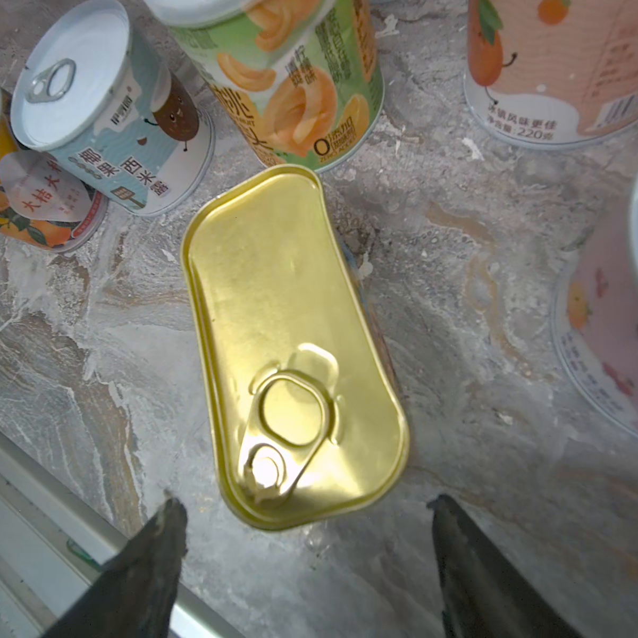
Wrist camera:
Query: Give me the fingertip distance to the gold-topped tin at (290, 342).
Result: 0.044 metres
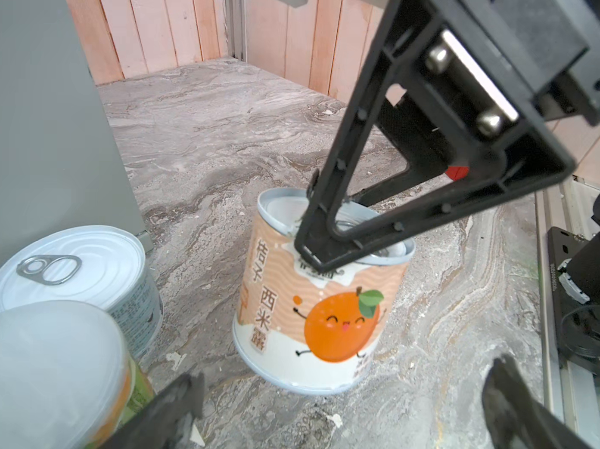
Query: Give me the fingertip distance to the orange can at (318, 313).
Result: 0.025 metres
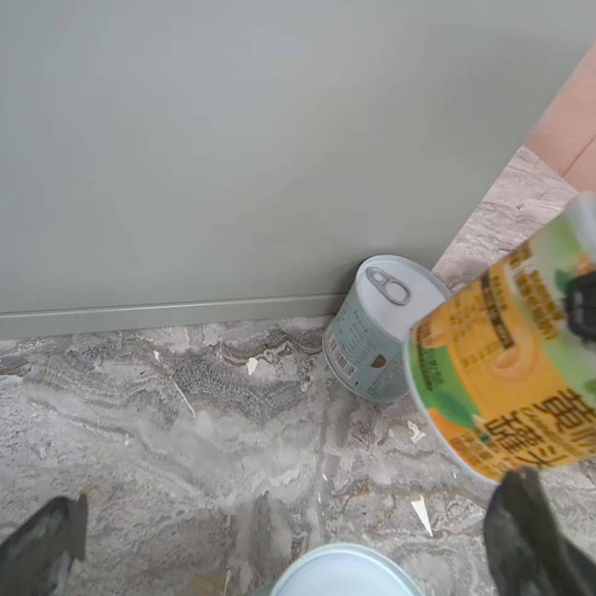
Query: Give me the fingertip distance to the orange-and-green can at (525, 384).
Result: 0.096 metres
